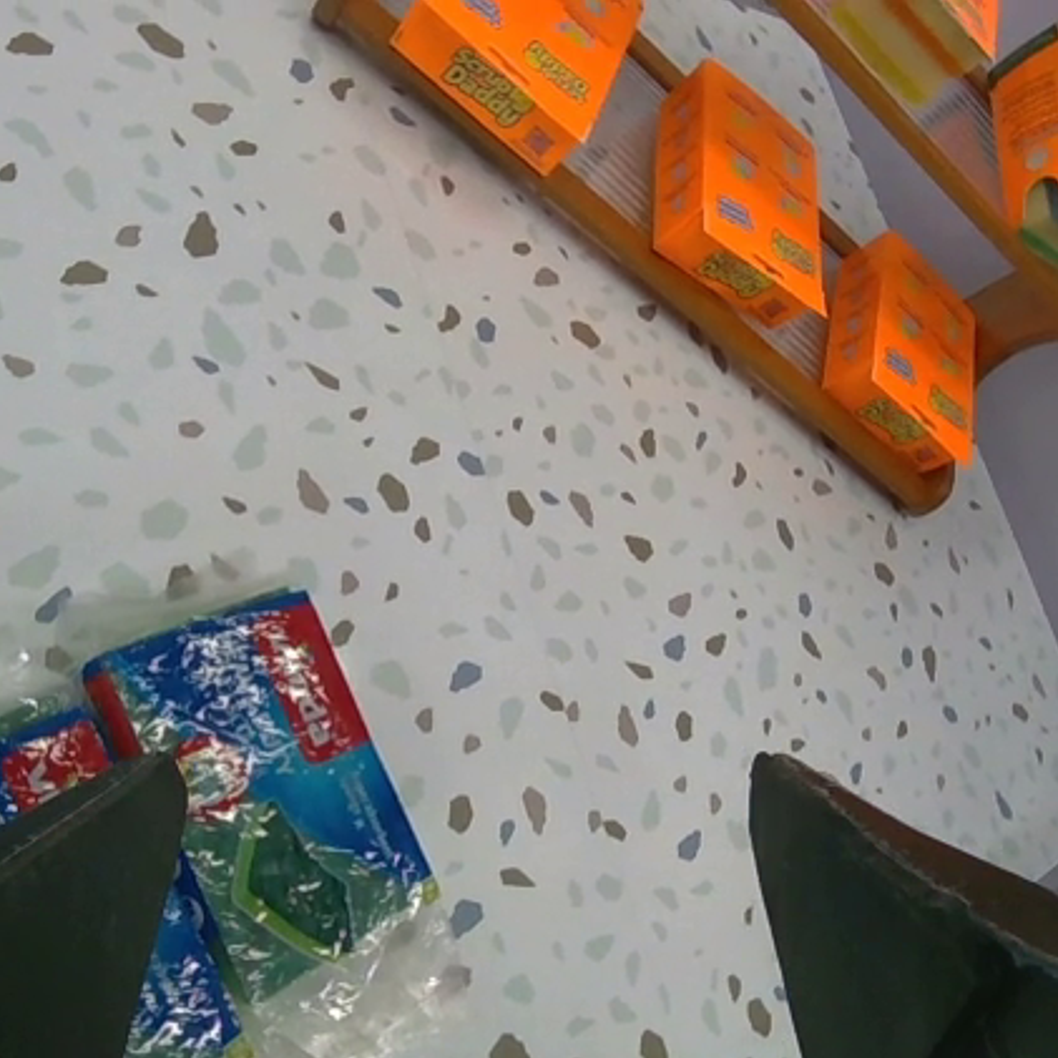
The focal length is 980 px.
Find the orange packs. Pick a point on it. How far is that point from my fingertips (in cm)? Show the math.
Where the fingertips would meet: pixel (462, 770), depth ≈ 14.8 cm
Orange packs: pixel (740, 162), depth ≈ 57.6 cm
Forward = object depth - fingertip depth = 57.6 - 14.8 = 42.8 cm
Right of the fingertips ≈ 14.1 cm
Down from the fingertips ≈ -28.9 cm
Straight-line distance = √(forward² + right² + down²) = √(42.8² + 14.1² + (-28.9)²) = 53.5 cm
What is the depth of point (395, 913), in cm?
31.6
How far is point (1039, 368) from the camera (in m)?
0.78
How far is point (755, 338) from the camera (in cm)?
60.4
